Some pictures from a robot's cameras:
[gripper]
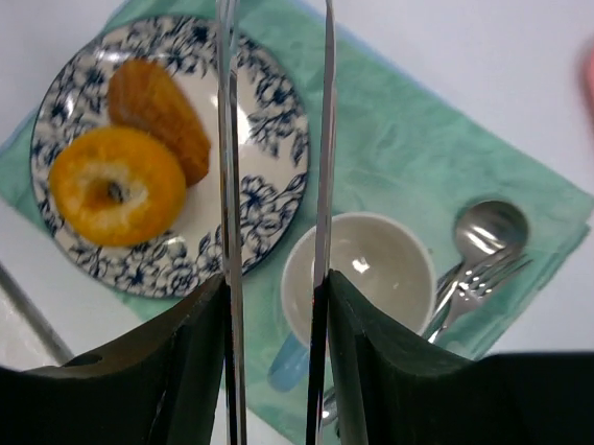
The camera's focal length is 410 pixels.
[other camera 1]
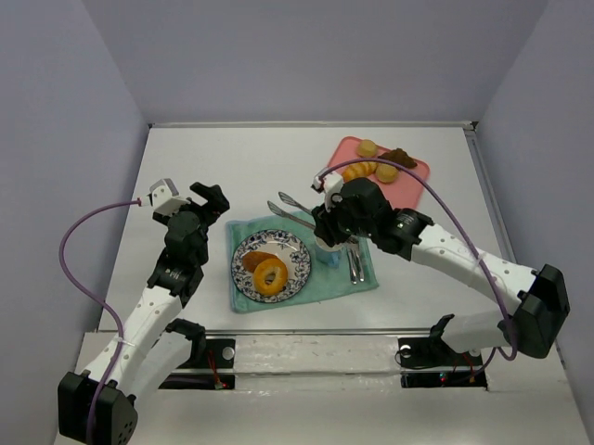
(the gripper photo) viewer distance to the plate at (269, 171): 315 millimeters
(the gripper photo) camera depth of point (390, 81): 313 millimeters
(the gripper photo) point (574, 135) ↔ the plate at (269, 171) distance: 231 millimeters
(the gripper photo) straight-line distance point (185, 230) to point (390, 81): 193 millimeters
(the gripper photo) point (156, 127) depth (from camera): 295 millimeters
